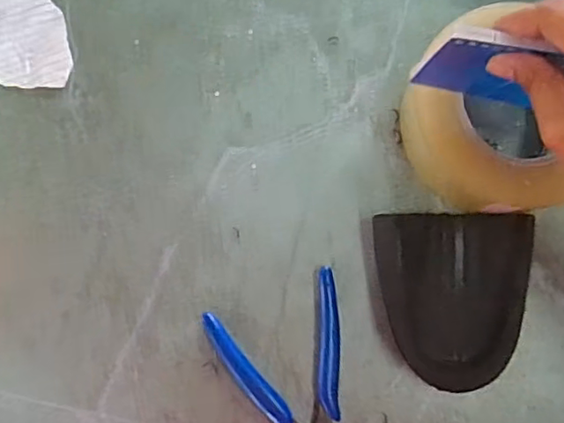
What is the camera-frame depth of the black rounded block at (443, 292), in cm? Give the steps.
Edge pixels: (455, 214), (455, 394)
Actual size parallel to the image plane: about 11.3 cm
Apparent size = 394 - 214 = 180 px
Focal length: about 570 px
Depth = focal length * actual size / apparent size = 570 * 11.3 / 180 = 35.8 cm
